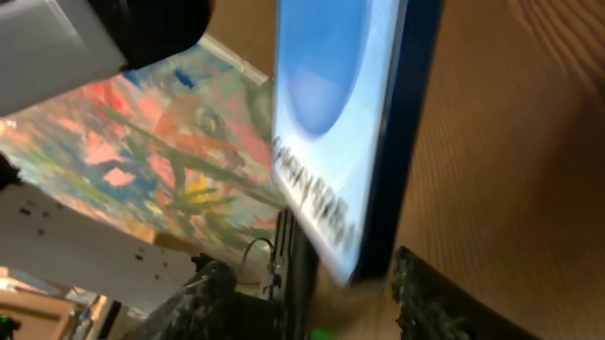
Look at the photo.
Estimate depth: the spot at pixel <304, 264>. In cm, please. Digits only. 44.7
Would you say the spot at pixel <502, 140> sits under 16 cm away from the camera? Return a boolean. false
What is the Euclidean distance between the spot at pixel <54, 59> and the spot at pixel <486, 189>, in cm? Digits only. 35.8
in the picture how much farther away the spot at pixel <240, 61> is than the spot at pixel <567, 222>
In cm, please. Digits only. 51.5
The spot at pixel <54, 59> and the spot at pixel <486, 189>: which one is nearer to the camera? spot at pixel <54, 59>
